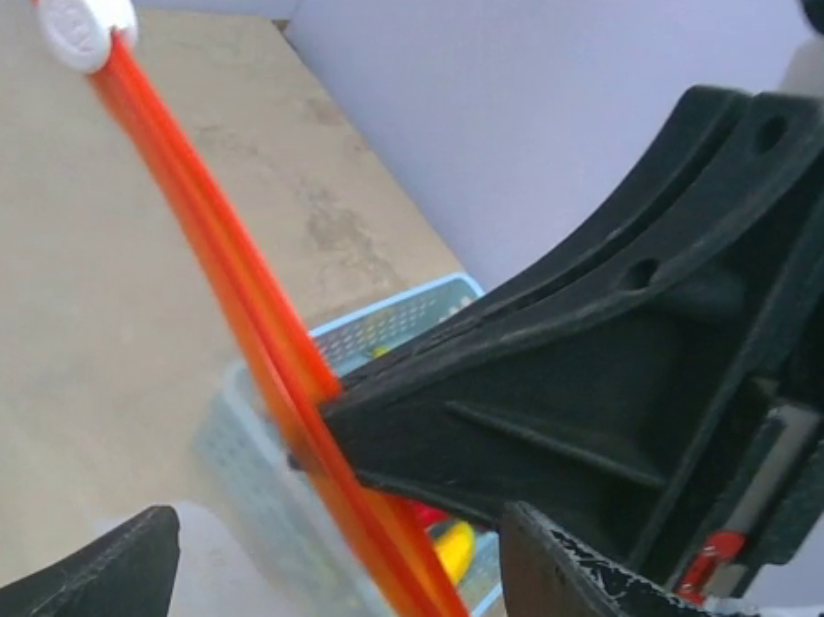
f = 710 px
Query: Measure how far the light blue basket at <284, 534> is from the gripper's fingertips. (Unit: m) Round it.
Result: 0.30
